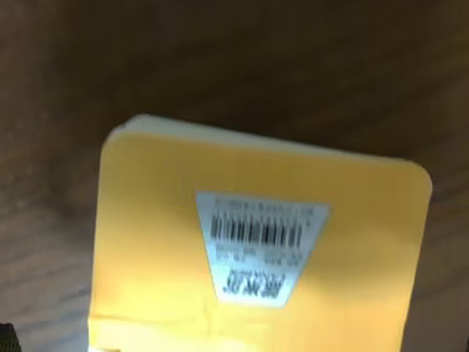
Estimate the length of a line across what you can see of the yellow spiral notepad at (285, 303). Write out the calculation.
True span: about 7.7 cm
Edges: (94, 271), (403, 324)
Span in pixels = sqrt((403 - 94)^2 + (324 - 271)^2) = 314 px
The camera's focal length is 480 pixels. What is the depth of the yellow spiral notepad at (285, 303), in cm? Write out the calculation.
Depth = focal length * true span / span in pixels = 480 * 7.7 / 314 = 11.8 cm
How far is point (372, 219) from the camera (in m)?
0.113
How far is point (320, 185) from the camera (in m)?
0.112
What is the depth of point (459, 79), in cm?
12.7
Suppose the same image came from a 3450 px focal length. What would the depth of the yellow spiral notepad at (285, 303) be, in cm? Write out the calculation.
Depth = focal length * true span / span in pixels = 3450 * 7.7 / 314 = 84.6 cm
